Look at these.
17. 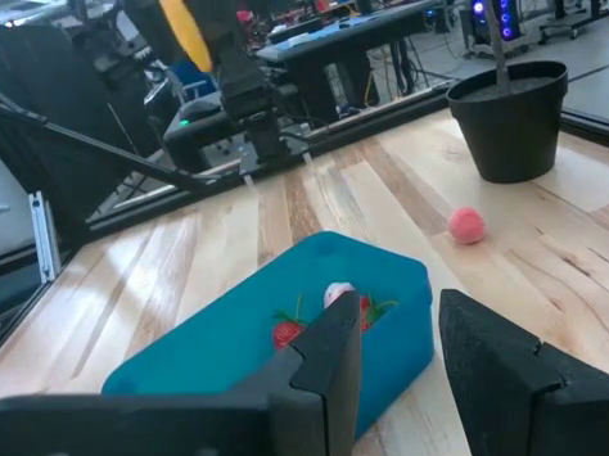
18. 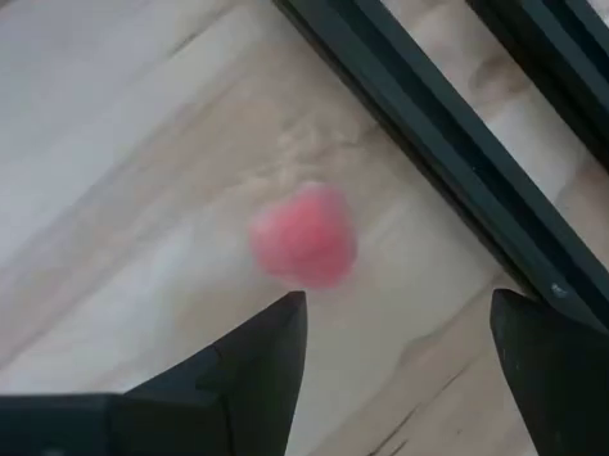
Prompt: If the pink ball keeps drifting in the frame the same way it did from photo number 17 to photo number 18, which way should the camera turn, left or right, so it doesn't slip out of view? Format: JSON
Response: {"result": "left"}

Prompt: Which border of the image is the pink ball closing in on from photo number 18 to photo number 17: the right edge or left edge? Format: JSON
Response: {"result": "right edge"}

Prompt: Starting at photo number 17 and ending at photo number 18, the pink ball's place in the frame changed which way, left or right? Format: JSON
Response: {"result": "left"}

